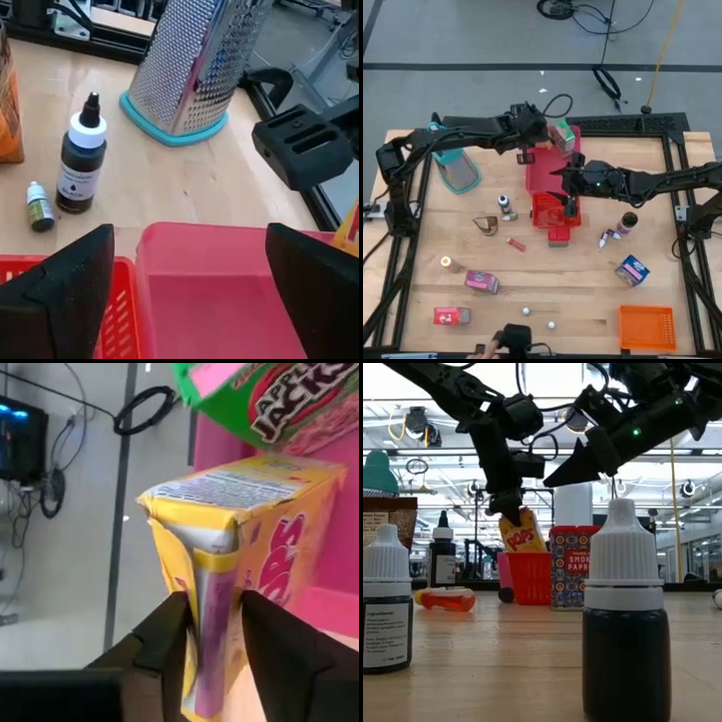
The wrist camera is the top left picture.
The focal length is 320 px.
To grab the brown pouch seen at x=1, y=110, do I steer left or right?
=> left
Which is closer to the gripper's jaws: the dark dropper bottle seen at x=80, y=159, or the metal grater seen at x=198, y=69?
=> dark dropper bottle
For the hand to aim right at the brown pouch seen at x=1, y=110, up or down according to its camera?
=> up
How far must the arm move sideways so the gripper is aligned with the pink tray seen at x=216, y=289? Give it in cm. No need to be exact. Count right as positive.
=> +4
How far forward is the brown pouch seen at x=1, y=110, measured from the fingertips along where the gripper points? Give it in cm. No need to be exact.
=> 17
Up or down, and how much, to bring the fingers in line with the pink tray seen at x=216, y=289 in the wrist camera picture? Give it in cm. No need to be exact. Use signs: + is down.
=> +14
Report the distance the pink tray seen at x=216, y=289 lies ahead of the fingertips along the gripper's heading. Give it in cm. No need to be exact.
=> 14
